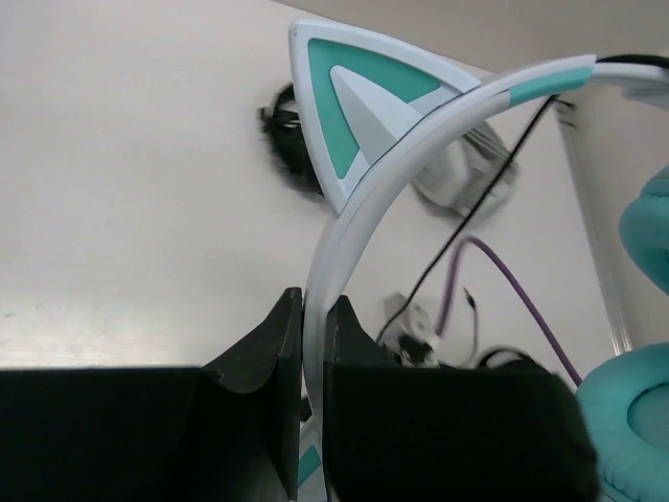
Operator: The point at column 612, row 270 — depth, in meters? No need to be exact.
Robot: 0.80 meters.
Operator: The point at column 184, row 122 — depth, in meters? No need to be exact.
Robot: 0.54 meters.
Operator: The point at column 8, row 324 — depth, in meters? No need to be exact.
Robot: 0.40 meters.
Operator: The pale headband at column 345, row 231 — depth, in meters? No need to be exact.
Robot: 0.12 meters.
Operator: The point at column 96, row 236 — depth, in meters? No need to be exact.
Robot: 0.45 meters.
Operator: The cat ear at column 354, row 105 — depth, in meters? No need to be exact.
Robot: 0.11 meters.
